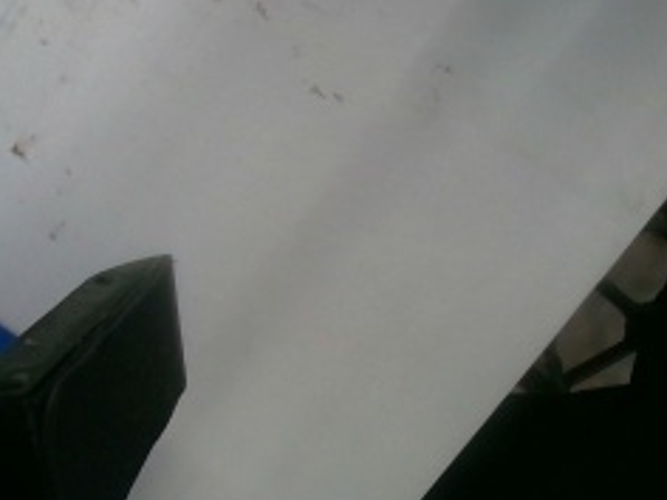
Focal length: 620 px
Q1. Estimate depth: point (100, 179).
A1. Approximately 297 millimetres.

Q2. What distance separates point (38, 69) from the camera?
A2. Approximately 294 millimetres.

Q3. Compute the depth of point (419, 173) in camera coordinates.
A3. Approximately 289 millimetres.

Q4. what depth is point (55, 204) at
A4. Approximately 300 millimetres.

